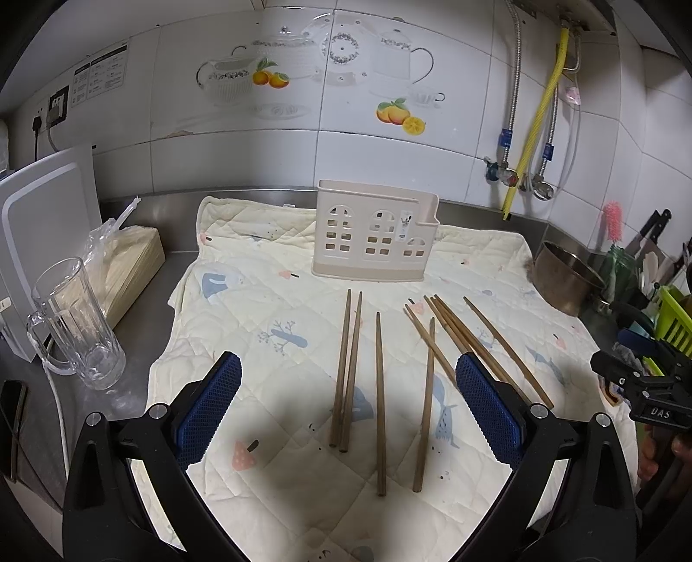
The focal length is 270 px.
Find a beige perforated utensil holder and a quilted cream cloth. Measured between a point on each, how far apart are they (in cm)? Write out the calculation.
Beige perforated utensil holder: pixel (373, 233), depth ≈ 38.7 cm
Quilted cream cloth: pixel (286, 496), depth ≈ 15.3 cm
Gap in the image plane ≈ 25.3 cm
Depth gap = 38.7 - 15.3 = 23.4 cm
Straight-line distance = sqrt(gap in the image plane^2 + depth gap^2) = sqrt(25.3^2 + 23.4^2) = 34.5 cm
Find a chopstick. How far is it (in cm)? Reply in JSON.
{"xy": [530, 377], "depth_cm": 27.2}
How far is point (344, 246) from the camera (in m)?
0.399
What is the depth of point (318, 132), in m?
0.417
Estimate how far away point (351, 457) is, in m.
0.192
